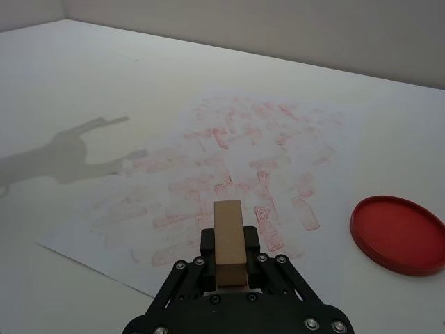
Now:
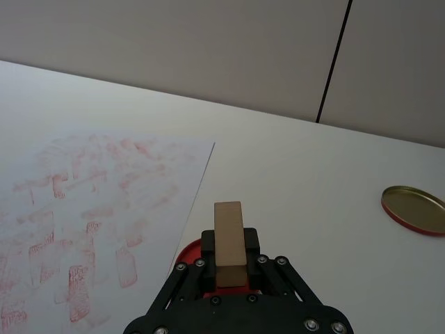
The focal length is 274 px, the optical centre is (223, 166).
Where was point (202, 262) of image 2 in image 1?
on the gripper
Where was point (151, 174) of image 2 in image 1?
[303, 134]
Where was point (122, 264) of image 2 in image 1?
[301, 210]
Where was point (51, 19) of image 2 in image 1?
out of view
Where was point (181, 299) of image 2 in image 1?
on the gripper
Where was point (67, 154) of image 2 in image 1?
[219, 111]
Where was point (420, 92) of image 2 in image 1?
out of view
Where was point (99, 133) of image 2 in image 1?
[241, 95]
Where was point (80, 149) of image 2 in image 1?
[229, 108]
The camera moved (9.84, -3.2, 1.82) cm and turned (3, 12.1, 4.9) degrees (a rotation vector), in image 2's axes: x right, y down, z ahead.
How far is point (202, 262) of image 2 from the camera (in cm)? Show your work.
Same point in image 1: it moves with the camera, so can't triangulate
Depth ≈ 14.6 cm
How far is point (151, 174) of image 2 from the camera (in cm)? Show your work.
Same point in image 1: (303, 134)
Lens distortion: small
With the camera's turn undone = (303, 134) rotated by (-3, -12.1, -4.9) degrees = (241, 145)
Parallax in x = 241 - 151 = 90 px
Pixels from centre = 241 - 223 = 18 px
Depth = (focal length · move right - pixels from centre · move ahead) / parallax = (274 · 9.84 - 18 · 1.82) / 90 = (2696.16 - 32.76) / 90 = 2663.4 / 90 = 29.6 cm
